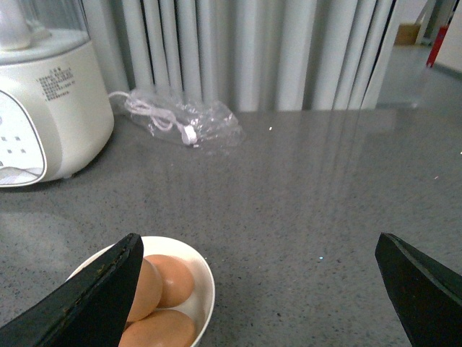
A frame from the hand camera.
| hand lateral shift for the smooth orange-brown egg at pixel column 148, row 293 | Left: 7 centimetres. |
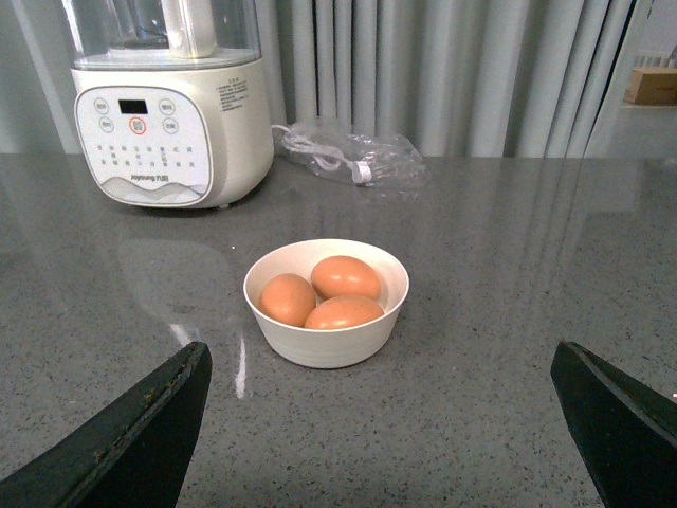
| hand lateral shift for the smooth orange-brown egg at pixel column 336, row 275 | Left: 1 centimetre. |
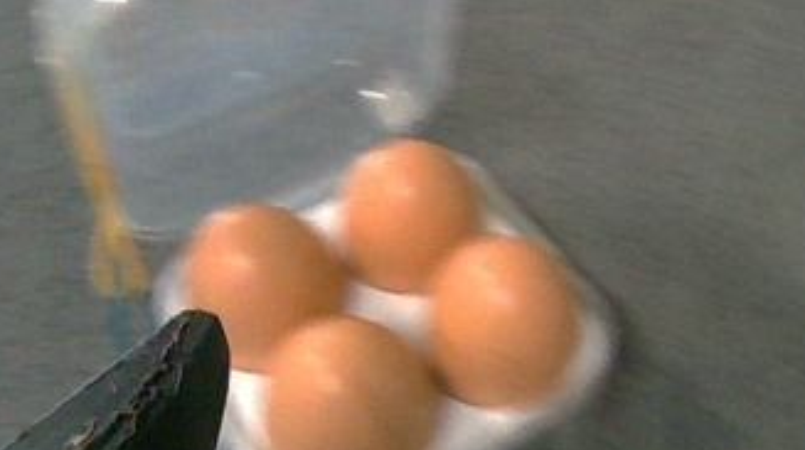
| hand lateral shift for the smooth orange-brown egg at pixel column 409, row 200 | Left: 4 centimetres. |
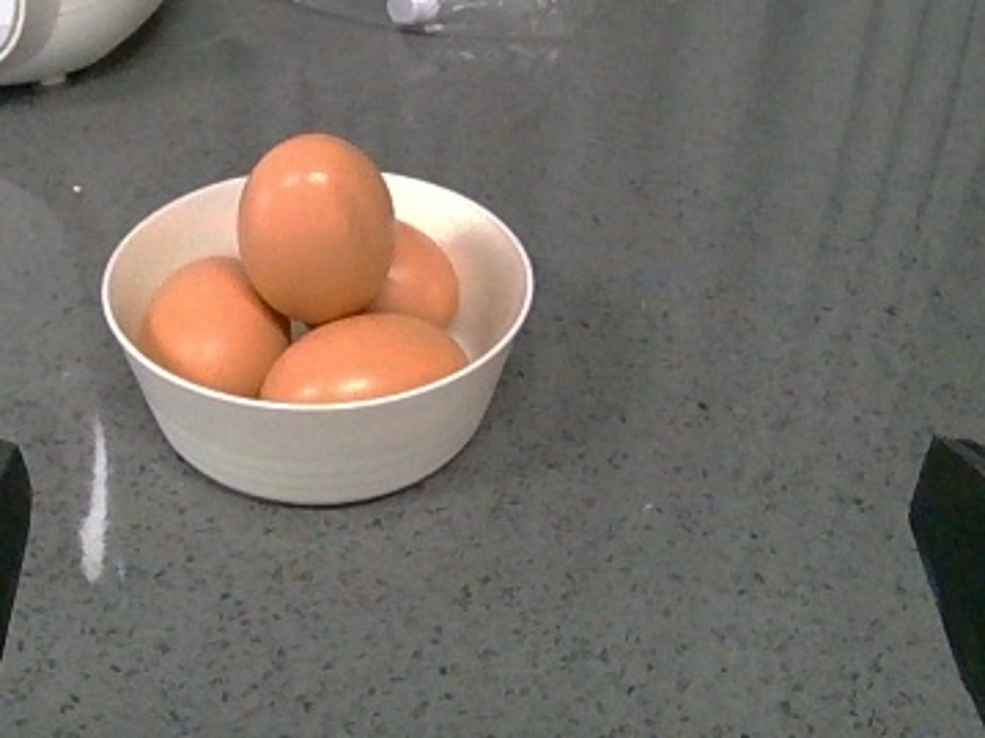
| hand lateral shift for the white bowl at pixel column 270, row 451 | Left: 3 centimetres. |
